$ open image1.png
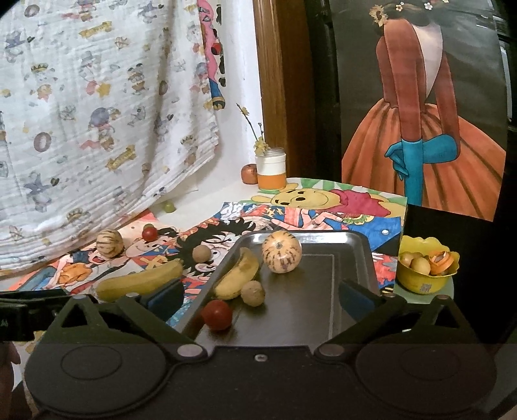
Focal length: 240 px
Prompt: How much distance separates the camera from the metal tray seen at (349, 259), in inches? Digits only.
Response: 12.5

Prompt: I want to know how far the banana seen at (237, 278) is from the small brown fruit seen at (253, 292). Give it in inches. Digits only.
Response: 1.2

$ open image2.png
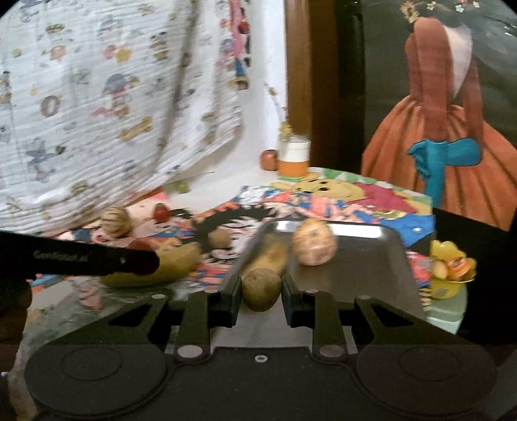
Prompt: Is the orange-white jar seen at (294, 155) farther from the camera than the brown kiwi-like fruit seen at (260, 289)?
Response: Yes.

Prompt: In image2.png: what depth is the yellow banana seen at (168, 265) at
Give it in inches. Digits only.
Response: 9.5

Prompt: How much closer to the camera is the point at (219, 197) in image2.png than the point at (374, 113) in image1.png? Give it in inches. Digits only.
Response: 6.6

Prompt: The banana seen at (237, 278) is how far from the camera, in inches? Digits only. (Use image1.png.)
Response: 10.9

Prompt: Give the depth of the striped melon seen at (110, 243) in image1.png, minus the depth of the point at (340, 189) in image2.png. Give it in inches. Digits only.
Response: -6.5

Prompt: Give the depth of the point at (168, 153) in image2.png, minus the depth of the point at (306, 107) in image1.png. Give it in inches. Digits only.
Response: -10.8

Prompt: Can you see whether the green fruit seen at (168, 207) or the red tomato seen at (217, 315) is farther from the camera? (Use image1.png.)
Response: green fruit

